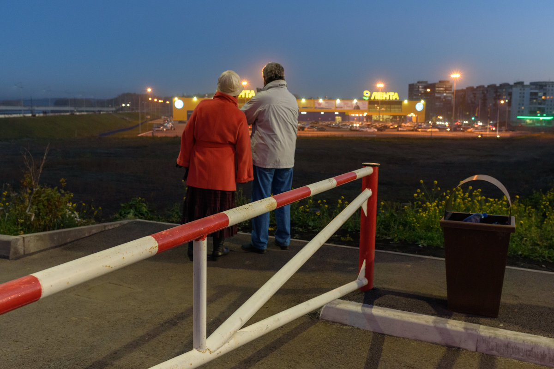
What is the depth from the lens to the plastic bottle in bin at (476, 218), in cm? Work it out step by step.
Opposite edges: (462, 221), (487, 215)
True size across the line of sight ≈ 19.0 cm
Size in the image = √((487 - 462)² + (221 - 215)²) = 26 px
Focal length ≈ 520 px
Depth = focal length · true size / size in the image = 520 · 19.0 / 26 = 380.0 cm
